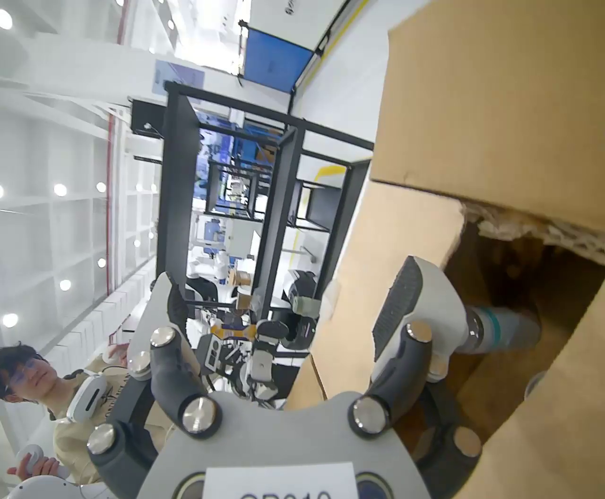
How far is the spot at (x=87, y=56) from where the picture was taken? 257.2 centimeters
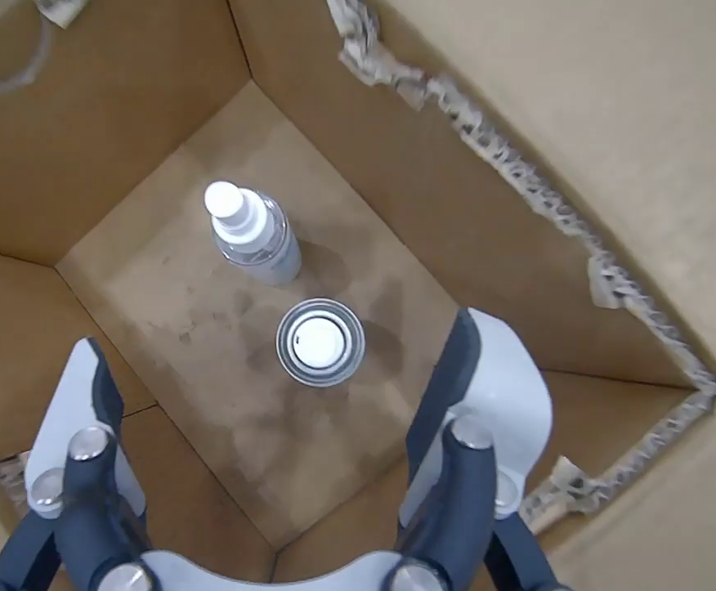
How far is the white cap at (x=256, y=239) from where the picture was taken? 18.0 centimeters
